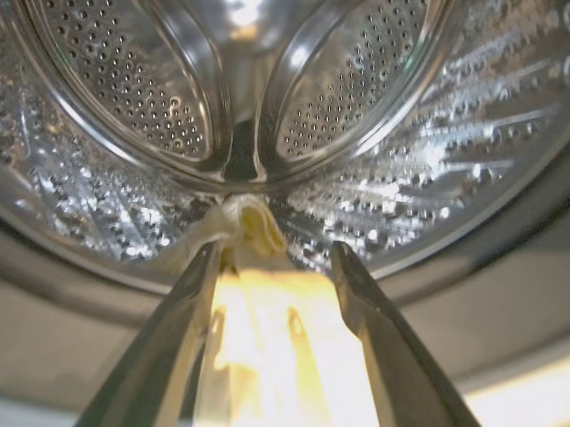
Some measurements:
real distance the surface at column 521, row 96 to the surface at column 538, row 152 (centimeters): 15.2
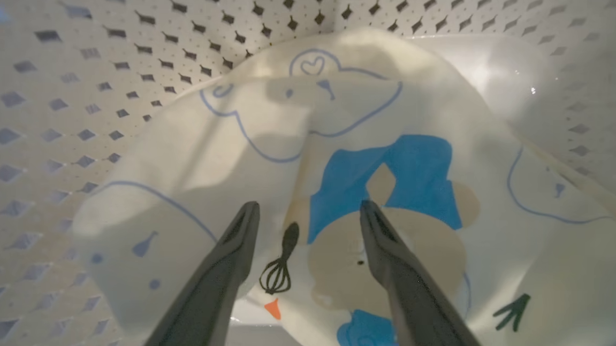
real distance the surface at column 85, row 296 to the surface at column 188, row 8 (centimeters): 15.5
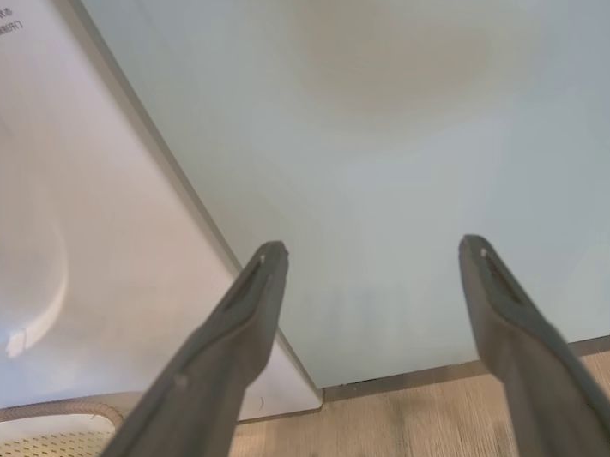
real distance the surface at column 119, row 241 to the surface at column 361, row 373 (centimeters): 27.7
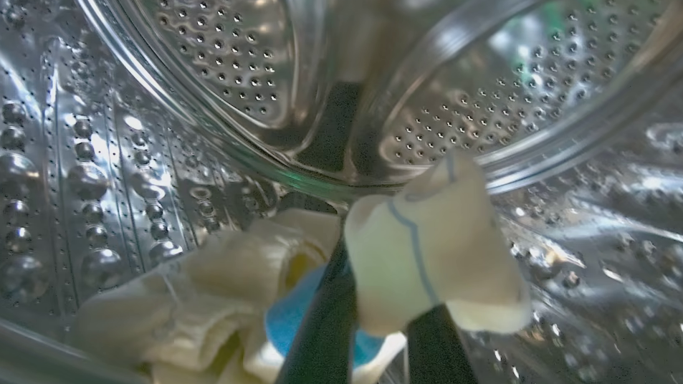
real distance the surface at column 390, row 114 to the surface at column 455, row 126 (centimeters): 6.0
